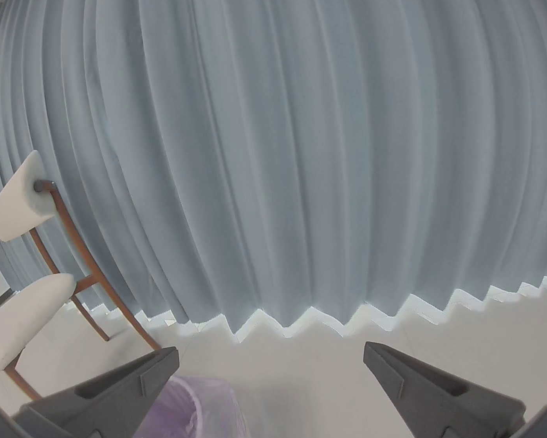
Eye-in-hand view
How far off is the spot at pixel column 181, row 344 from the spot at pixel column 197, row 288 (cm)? roughly 25.1 centimetres
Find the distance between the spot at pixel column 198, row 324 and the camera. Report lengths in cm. About 74.5 centimetres from the camera.
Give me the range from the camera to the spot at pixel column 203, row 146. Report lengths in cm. About 52.6 centimetres from the camera.
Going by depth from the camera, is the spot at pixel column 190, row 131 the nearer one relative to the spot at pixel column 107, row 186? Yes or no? Yes.
